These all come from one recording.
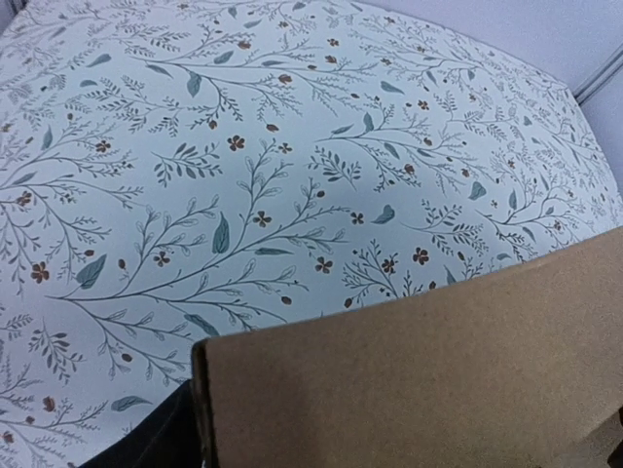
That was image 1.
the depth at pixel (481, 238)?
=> approximately 12.5in
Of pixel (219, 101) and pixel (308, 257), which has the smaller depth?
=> pixel (308, 257)
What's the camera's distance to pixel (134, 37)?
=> approximately 12.7in
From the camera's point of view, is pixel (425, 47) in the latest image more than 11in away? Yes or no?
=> yes
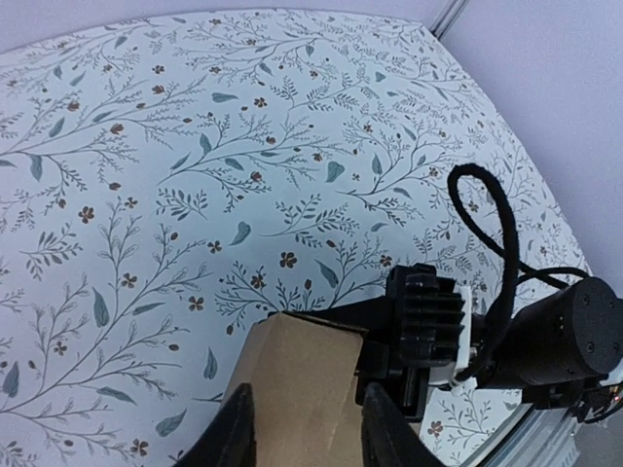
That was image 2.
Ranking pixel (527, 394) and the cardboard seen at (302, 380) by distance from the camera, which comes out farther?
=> pixel (527, 394)
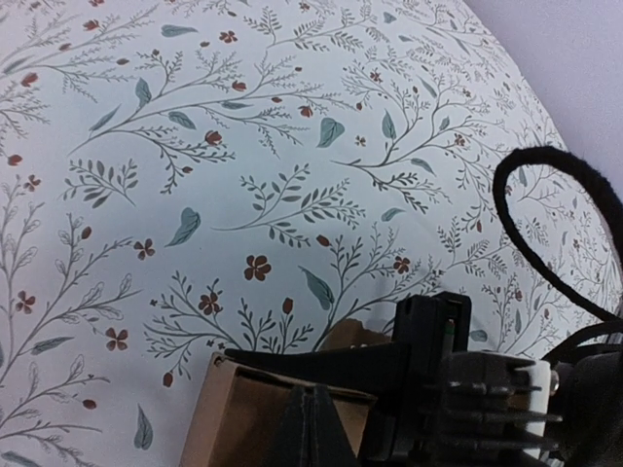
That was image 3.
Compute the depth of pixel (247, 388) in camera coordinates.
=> approximately 3.8in
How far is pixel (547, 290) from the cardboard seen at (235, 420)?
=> approximately 13.6in
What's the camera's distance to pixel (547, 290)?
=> approximately 11.5in
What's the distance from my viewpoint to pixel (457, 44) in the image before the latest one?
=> approximately 26.3in
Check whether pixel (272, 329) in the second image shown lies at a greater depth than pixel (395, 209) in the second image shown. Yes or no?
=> no
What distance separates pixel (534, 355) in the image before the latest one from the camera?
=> approximately 6.0in
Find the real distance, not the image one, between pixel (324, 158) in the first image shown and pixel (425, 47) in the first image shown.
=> approximately 11.8in
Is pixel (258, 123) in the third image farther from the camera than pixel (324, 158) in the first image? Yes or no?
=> no
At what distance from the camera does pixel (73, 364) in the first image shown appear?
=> approximately 7.5in
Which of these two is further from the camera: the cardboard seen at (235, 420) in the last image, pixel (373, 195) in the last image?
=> pixel (373, 195) in the last image
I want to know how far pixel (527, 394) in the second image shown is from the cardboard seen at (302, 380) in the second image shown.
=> approximately 7.8in
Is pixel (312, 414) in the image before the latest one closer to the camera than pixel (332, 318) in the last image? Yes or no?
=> yes
